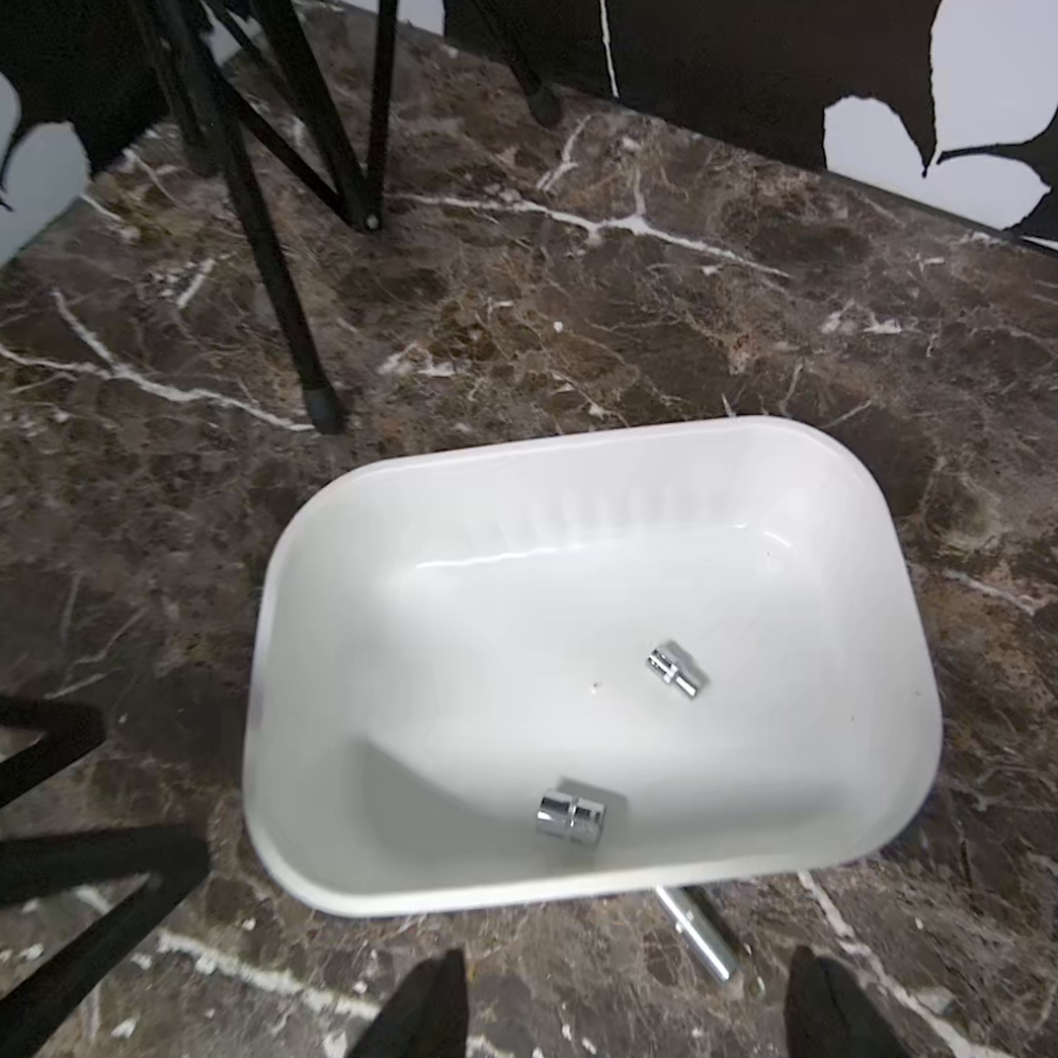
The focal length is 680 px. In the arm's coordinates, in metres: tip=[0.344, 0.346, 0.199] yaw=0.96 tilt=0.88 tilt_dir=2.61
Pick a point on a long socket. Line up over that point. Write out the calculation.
Long socket: at (700, 933)
Where the gripper would land: (664, 936)
Error right in the picture ≈ 0.014 m
Error up in the picture ≈ 0.001 m
Picture right, in the arm's axes = (cos(yaw), sin(yaw)) = (cos(0.96), sin(0.96)) = (0.574, 0.819)
Picture up, in the arm's axes = (-sin(yaw), cos(yaw)) = (-0.819, 0.574)
Move = error right × picture right + error up × picture up = 0.014 × (0.574, 0.819) + 0.001 × (-0.819, 0.574) = (0.007, 0.012) m
Goal = tip + move = (0.344, 0.346) + (0.007, 0.012) = (0.351, 0.358) m
Length of the move = √(0.007² + 0.012²) = 0.014 m
Already lined up (within 0.02 m)? 0.014 < 0.02, so yes
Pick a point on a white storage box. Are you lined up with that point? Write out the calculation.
White storage box: at (391, 559)
Where the gripper would land: (664, 936)
Error right in the picture ≈ -0.122 m
Error up in the picture ≈ 0.146 m
Picture right, in the arm's axes = (cos(yaw), sin(yaw)) = (cos(0.96), sin(0.96)) = (0.574, 0.819)
Picture up, in the arm's axes = (-sin(yaw), cos(yaw)) = (-0.819, 0.574)
Move = error right × picture right + error up × picture up = -0.122 × (0.574, 0.819) + 0.146 × (-0.819, 0.574) = (-0.190, -0.016) m
Goal = tip + move = (0.344, 0.346) + (-0.190, -0.016) = (0.154, 0.330) m
Length of the move = √((-0.190)² + (-0.016)²) = 0.191 m
Lined up (within 0.02 m)? 0.191 ≥ 0.02, so no
